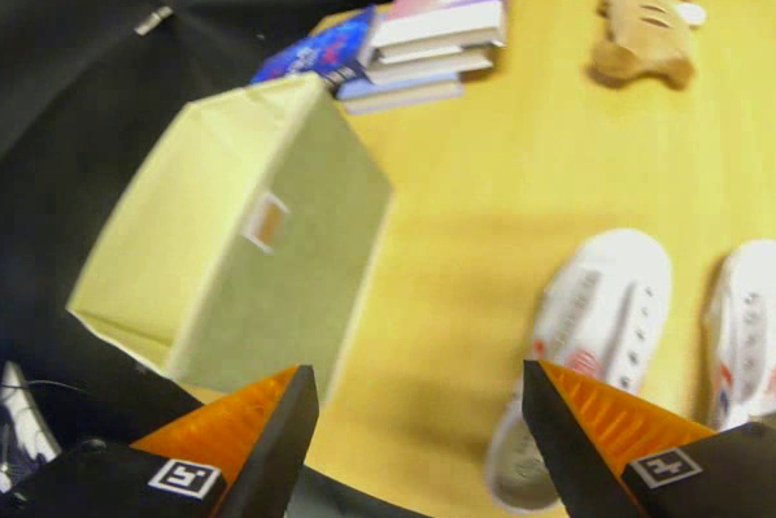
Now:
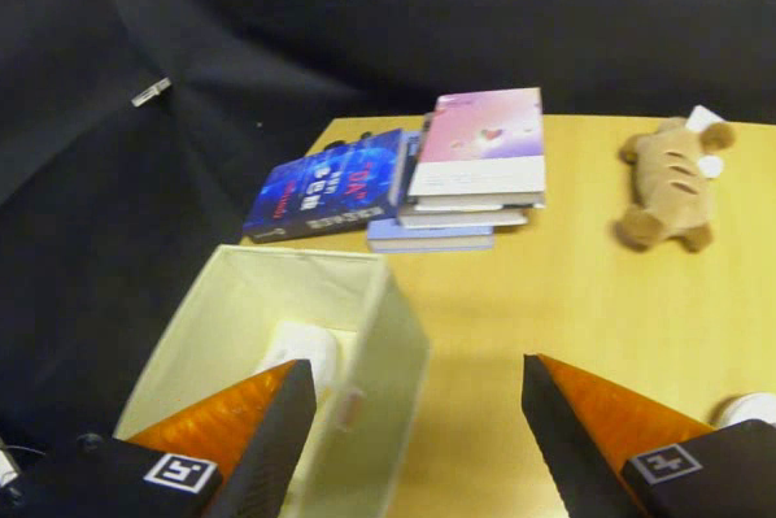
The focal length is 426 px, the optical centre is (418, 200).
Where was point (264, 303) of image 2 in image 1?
[231, 159]
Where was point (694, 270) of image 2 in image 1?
[680, 108]
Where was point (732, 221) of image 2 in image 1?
[722, 67]
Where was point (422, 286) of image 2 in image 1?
[391, 140]
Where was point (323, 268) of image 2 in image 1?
[270, 102]
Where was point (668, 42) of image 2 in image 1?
out of view
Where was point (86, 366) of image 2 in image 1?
hidden
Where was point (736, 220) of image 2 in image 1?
[727, 67]
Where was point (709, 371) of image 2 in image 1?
[704, 211]
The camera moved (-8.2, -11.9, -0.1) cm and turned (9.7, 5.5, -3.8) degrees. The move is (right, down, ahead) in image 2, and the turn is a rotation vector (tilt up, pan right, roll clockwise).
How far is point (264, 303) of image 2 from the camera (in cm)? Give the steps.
Match in image 1: (231, 159)
Lens distortion: too large to triangulate
Depth by eye ≈ 45.8 cm
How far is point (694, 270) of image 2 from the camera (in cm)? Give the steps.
Match in image 1: (680, 108)
Lens distortion: too large to triangulate
Depth by eye ≈ 41.4 cm
